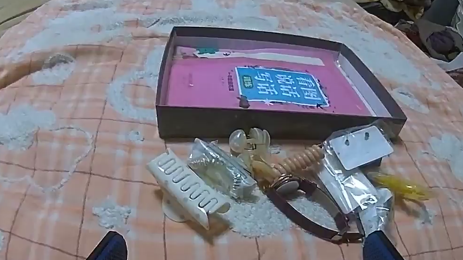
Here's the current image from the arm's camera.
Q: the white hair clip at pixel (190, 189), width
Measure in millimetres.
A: 28 mm
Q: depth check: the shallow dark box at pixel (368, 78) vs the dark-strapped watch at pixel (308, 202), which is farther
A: the shallow dark box
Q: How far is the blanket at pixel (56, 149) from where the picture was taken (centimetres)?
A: 25.8 cm
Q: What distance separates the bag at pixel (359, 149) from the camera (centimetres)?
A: 28.5 cm
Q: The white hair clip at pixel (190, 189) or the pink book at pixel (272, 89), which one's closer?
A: the white hair clip
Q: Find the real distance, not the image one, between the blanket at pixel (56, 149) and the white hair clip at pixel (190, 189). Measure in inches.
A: 6.3 in
